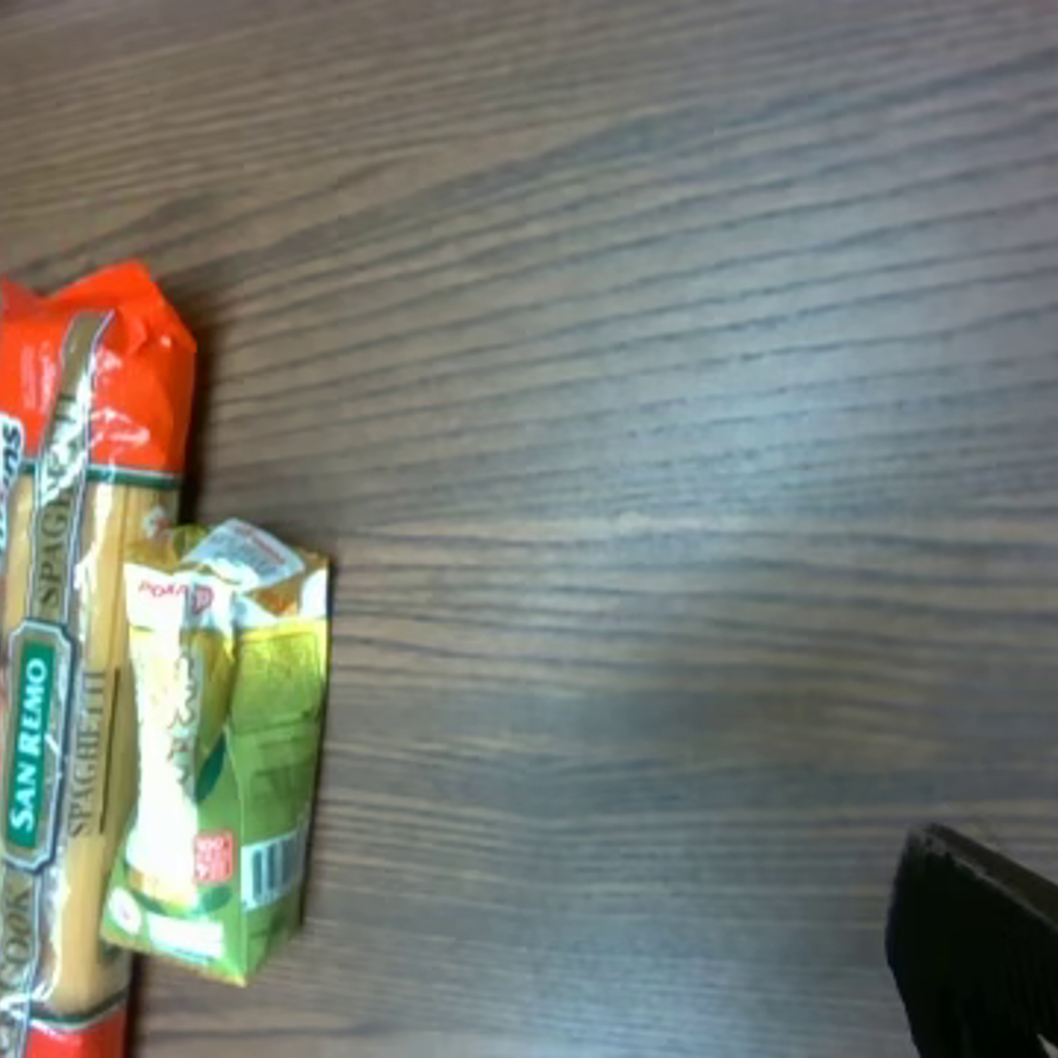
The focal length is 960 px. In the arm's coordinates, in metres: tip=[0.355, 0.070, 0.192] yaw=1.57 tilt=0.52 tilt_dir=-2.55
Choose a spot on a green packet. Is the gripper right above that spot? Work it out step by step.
Green packet: pixel (227, 592)
Where the gripper would land: (630, 637)
Offset right in the image ≈ -0.114 m
Offset up in the image ≈ 0.014 m
Image right, in the arm's axes = (cos(yaw), sin(yaw)) = (cos(1.57), sin(1.57)) = (0.001, 1.000)
Image up, in the arm's axes = (-sin(yaw), cos(yaw)) = (-1.000, 0.001)
Move = offset right × image right + offset up × image up = -0.114 × (0.001, 1.000) + 0.014 × (-1.000, 0.001) = (-0.014, -0.114) m
Target = tip + move = (0.355, 0.070) + (-0.014, -0.114) = (0.341, -0.044) m
Length of the move = √((-0.014)² + (-0.114)²) = 0.115 m
Lined up (within 0.02 m)? 0.115 ≥ 0.02, so no
